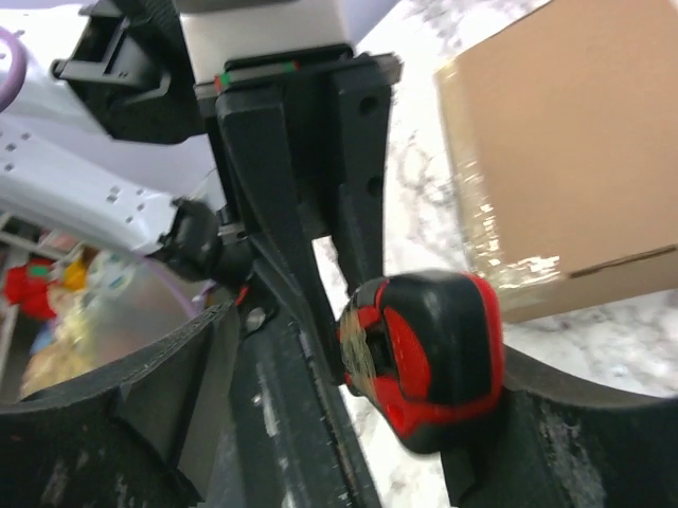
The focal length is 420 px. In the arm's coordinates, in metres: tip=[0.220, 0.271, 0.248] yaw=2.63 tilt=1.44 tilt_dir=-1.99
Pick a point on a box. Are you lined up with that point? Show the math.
Box: at (558, 108)
Where the gripper would land if it went straight down: (492, 396)
Gap right in the picture ≈ 0.096 m
Gap up in the picture ≈ 0.199 m
Picture right, in the arm's axes = (cos(yaw), sin(yaw)) = (cos(2.63), sin(2.63)) = (-0.872, 0.490)
Picture up, in the arm's axes = (-sin(yaw), cos(yaw)) = (-0.490, -0.872)
Move = gap right × picture right + gap up × picture up = 0.096 × (-0.872, 0.490) + 0.199 × (-0.490, -0.872) = (-0.181, -0.126) m
Target = tip + move = (0.220, 0.271) + (-0.181, -0.126) = (0.039, 0.145) m
Length of the move = √((-0.181)² + (-0.126)²) = 0.221 m
Lined up (within 0.02 m)? 0.221 ≥ 0.02, so no
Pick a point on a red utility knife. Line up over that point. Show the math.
Red utility knife: at (422, 344)
Where the gripper would land if it went straight down: (492, 396)
Gap right in the picture ≈ 0.056 m (measured in the arm's xy plane; from this camera angle, the point appears left of the landing spot)
Gap up in the picture ≈ -0.036 m (measured in the arm's xy plane; from this camera angle, the point appears above the landing spot)
Picture right, in the arm's axes = (cos(yaw), sin(yaw)) = (cos(2.63), sin(2.63)) = (-0.872, 0.490)
Picture up, in the arm's axes = (-sin(yaw), cos(yaw)) = (-0.490, -0.872)
Move = gap right × picture right + gap up × picture up = 0.056 × (-0.872, 0.490) + (-0.036) × (-0.490, -0.872) = (-0.031, 0.059) m
Target = tip + move = (0.220, 0.271) + (-0.031, 0.059) = (0.189, 0.330) m
Length of the move = √((-0.031)² + 0.059²) = 0.067 m
Lined up already (within 0.02 m)? 0.067 ≥ 0.02, so no
